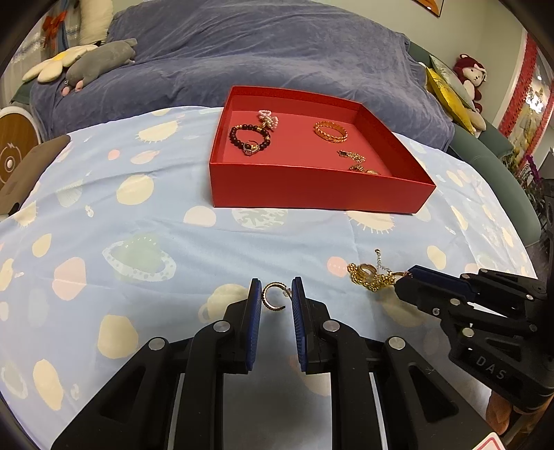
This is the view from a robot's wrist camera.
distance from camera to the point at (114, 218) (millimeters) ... 162
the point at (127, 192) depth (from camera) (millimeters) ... 183
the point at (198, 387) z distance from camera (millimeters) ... 48
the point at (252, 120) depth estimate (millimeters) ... 310
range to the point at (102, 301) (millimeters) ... 117
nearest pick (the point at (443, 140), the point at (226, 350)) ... point at (226, 350)
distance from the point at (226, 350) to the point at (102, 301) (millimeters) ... 124
